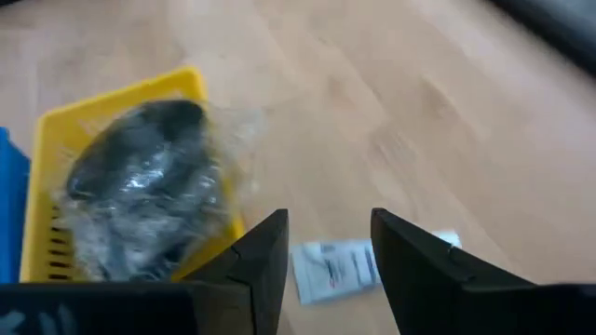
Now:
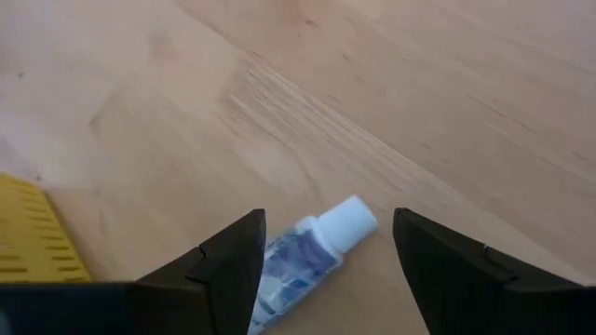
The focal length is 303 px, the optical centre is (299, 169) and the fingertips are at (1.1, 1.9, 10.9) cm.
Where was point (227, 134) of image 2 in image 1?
[366, 160]
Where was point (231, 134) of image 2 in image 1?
[369, 162]
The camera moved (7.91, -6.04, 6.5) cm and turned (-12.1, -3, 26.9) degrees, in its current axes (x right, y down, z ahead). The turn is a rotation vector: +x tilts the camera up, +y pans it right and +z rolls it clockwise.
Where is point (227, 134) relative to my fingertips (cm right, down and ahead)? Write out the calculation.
In image 1: (366, 160)
Lens distortion: small
Without the rotation = (366, 160) rotated by (12.1, 3, -26.9) degrees = (358, 61)
Shift in x = 358 - 227 = 131 px
Pixels from centre = 358 - 299 = 59 px
Depth = (focal length * move right - pixels from centre * move ahead) / shift = (303 * 7.91 - 59 * 6.5) / 131 = (2396.73 - 383.5) / 131 = 2013.23 / 131 = 15.4 cm
Right of the camera = (x - centre x) * depth / focal length = (227 - 299) * 15.4 / 303 = -3.7 cm
Down from the camera = (y - centre y) * depth / focal length = (134 - 169) * 15.4 / 303 = -1.8 cm
From the fingertips = (right, down, depth) - fingertips = (-3.7, -1.8, 15.4) - (1.1, 1.9, 10.9) = (-4.8, -3.7, 4.5) cm
Between the fingers? no
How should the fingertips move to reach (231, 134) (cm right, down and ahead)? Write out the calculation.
In image 1: (369, 162)
Lens distortion: small
Without the rotation = (369, 162) rotated by (12.1, 3, -26.9) degrees = (362, 62)
Shift in x = 362 - 231 = 131 px
Pixels from centre = 362 - 299 = 63 px
Depth = (focal length * move right - pixels from centre * move ahead) / shift = (303 * 7.91 - 63 * 6.5) / 131 = (2396.73 - 409.5) / 131 = 1987.23 / 131 = 15.2 cm
Right of the camera = (x - centre x) * depth / focal length = (231 - 299) * 15.2 / 303 = -3.4 cm
Down from the camera = (y - centre y) * depth / focal length = (134 - 169) * 15.2 / 303 = -1.8 cm
From the fingertips = (right, down, depth) - fingertips = (-3.4, -1.8, 15.2) - (1.1, 1.9, 10.9) = (-4.5, -3.7, 4.3) cm
Between the fingers? no
